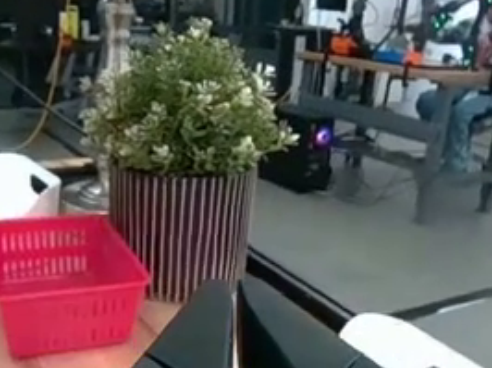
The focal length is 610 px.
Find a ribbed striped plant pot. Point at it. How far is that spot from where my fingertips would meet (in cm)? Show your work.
Where the fingertips would meet: pixel (247, 316), depth: about 10.9 cm
Ribbed striped plant pot: pixel (178, 215), depth: about 49.3 cm
Ahead = object depth - fingertip depth = 49.3 - 10.9 = 38.4 cm
Right of the fingertips: about -1.9 cm
Down from the fingertips: about -1.6 cm
Straight-line distance = sqrt(ahead^2 + right^2 + down^2) = sqrt(38.4^2 + (-1.9)^2 + (-1.6)^2) = 38.5 cm
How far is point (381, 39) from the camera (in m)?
3.677
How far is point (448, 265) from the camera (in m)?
2.792
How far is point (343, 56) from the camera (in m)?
3.638
